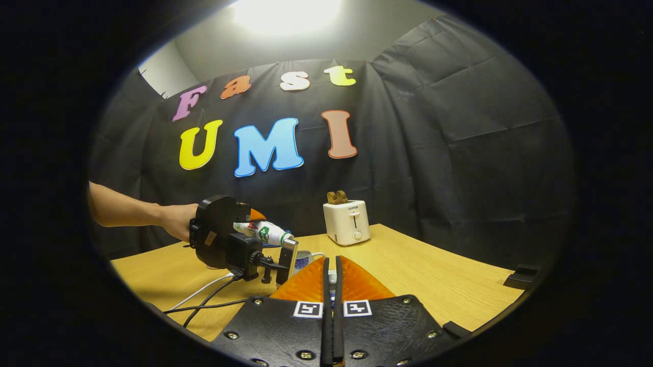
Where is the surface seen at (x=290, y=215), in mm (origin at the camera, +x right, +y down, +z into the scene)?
(-182, 150, 753)

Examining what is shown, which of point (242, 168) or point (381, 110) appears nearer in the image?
point (242, 168)

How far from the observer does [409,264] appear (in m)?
0.297

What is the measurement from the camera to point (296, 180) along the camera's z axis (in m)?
0.765

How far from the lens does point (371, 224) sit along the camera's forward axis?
77.3 centimetres

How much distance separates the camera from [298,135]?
2.579 ft

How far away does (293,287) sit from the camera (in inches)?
3.32

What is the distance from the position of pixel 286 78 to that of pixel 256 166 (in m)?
0.744

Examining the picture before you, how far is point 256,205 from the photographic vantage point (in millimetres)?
732

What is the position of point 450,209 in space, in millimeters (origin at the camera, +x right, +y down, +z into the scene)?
(466, 95, 485)

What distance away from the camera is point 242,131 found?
75.3 cm

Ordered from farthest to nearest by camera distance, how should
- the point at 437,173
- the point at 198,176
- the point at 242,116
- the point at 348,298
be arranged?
1. the point at 242,116
2. the point at 198,176
3. the point at 437,173
4. the point at 348,298

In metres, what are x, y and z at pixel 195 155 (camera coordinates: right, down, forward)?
(-0.761, -0.213, 0.683)

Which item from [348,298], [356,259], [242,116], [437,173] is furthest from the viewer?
[242,116]

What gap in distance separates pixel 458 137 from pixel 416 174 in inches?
10.81

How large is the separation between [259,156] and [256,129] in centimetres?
18.8

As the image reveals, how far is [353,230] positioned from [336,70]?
1186mm

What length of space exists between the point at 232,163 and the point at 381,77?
1.105 m

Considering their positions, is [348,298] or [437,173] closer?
[348,298]

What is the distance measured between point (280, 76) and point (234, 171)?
813 mm

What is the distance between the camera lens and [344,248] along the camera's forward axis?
0.511 meters

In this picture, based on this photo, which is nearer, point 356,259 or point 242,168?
point 356,259

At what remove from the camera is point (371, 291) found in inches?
3.03
